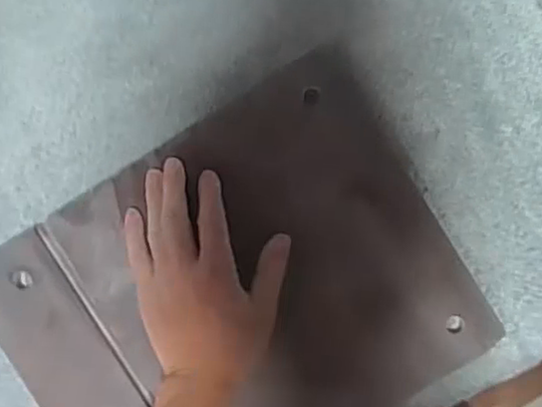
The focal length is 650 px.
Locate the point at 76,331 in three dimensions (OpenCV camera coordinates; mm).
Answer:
(-166, 109, 550)

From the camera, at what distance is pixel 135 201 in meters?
0.539

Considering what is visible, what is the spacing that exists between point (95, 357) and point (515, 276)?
0.365 meters

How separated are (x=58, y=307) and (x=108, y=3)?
0.857ft

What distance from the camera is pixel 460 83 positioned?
1.775ft

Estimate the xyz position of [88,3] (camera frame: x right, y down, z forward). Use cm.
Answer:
(-15.5, -16.9, 56.2)

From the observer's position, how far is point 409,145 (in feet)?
1.798

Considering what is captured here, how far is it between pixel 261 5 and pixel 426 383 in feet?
1.133

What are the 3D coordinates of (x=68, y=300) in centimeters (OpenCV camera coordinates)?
(-17.2, 8.3, 55.0)

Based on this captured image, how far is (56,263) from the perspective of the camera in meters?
0.550

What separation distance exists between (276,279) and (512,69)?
26.2cm

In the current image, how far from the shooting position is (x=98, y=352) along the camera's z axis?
54.9 centimetres

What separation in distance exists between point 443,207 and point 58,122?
0.340 meters

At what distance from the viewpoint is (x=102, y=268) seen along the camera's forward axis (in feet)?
1.789

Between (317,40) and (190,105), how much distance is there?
12.0 cm

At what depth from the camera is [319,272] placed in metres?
0.525

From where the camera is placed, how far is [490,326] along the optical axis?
0.538 meters

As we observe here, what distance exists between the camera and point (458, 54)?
540 millimetres
